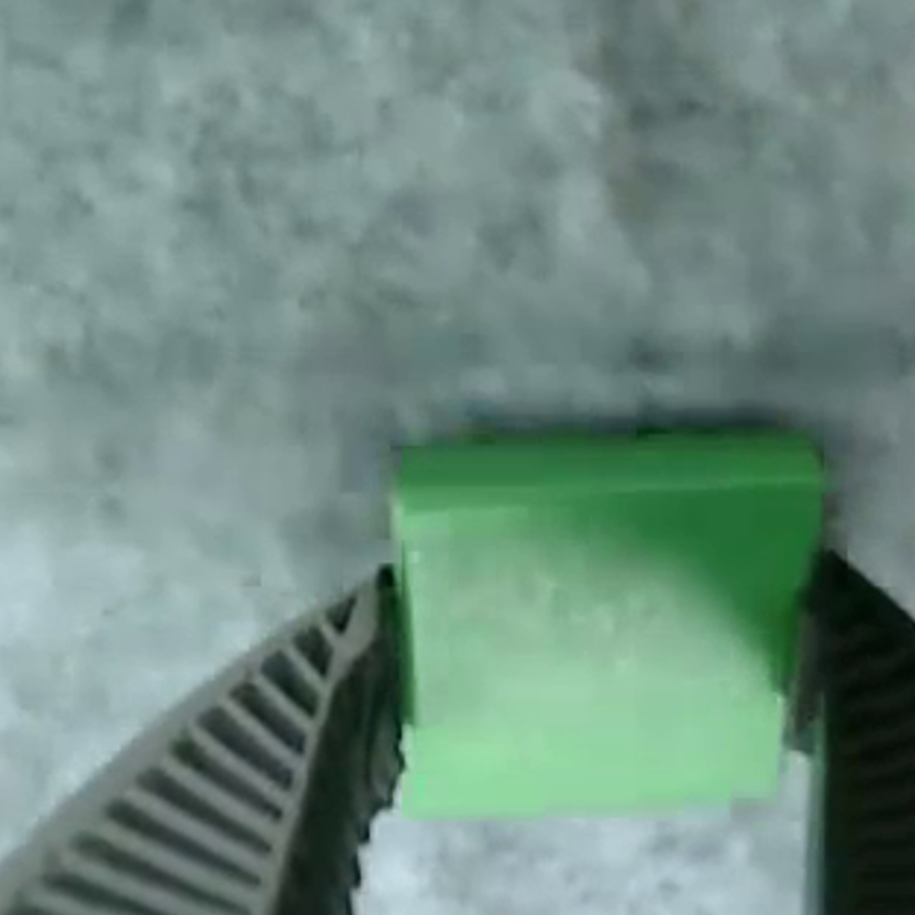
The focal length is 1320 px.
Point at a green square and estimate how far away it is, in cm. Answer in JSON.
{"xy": [608, 617], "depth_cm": 11.5}
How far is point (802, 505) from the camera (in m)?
0.111
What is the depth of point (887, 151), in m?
0.106
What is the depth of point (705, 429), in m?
0.117
